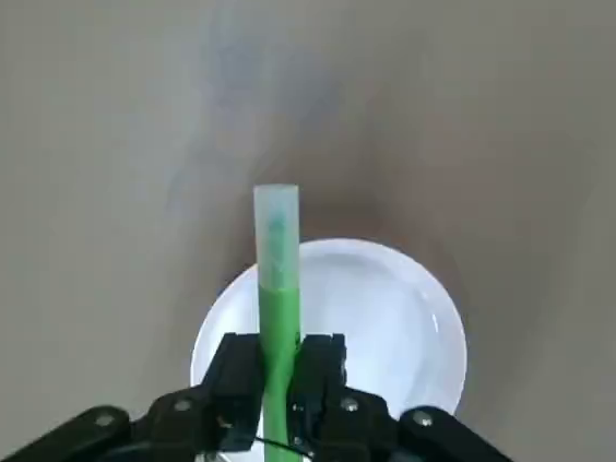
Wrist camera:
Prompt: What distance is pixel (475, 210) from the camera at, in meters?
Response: 0.289 meters

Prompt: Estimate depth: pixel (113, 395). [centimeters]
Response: 28.5 centimeters

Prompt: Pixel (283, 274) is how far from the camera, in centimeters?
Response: 12.8 centimeters

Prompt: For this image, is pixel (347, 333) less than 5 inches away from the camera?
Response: no

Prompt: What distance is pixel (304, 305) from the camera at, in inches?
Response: 11.1 inches

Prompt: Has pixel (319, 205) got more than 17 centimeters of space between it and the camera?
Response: yes

